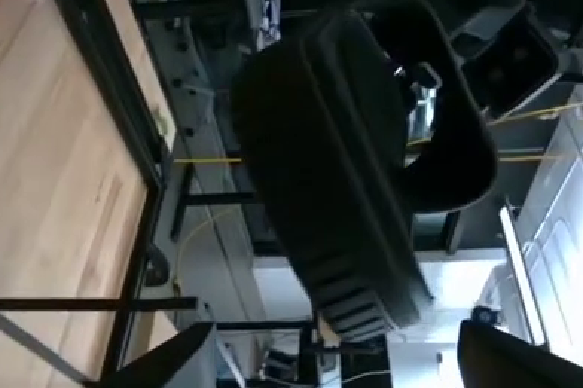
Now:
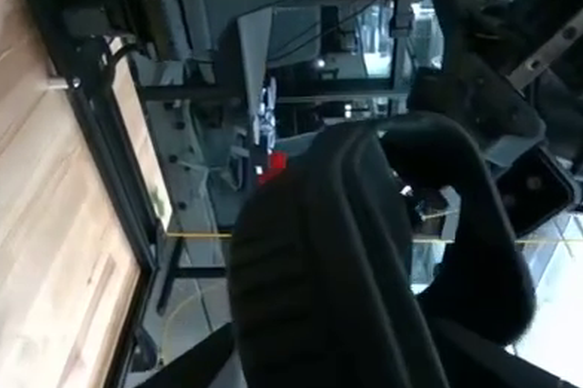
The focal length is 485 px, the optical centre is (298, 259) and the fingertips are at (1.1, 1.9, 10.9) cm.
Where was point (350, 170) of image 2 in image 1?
[316, 38]
